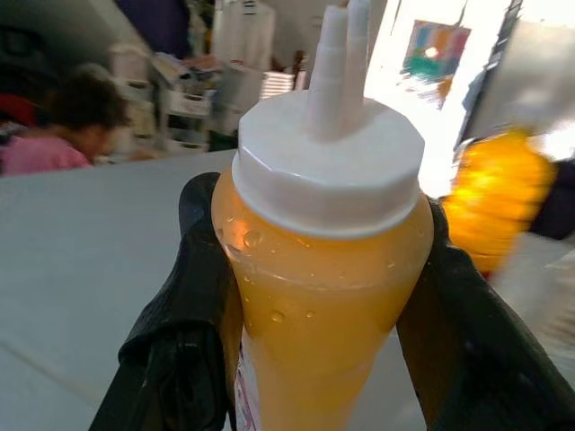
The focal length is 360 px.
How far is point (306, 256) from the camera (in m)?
0.060
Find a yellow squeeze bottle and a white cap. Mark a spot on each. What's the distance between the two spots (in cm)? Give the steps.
Yellow squeeze bottle: at (322, 215), depth ≈ 5.7 cm
White cap: at (346, 184), depth ≈ 5.5 cm
Difference in the image plane ≈ 0.6 cm
Depth difference = 5.7 - 5.5 = 0.2 cm
Straight-line distance = sqrt(difference in the image plane^2 + depth difference^2) = sqrt(0.6^2 + 0.2^2) = 0.6 cm
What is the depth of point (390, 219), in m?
0.062
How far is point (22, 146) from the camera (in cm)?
84.7
